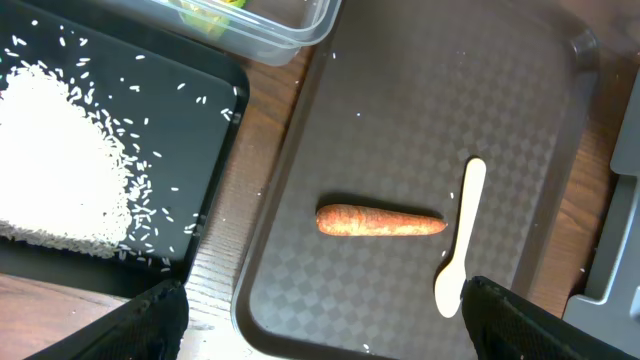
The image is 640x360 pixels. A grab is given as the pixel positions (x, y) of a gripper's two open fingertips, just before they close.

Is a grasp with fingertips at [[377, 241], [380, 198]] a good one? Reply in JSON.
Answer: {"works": true}

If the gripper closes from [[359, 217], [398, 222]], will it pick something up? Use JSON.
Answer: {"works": false, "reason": "too_narrow"}

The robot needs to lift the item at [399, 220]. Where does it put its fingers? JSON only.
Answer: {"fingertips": [[383, 244], [386, 197]]}

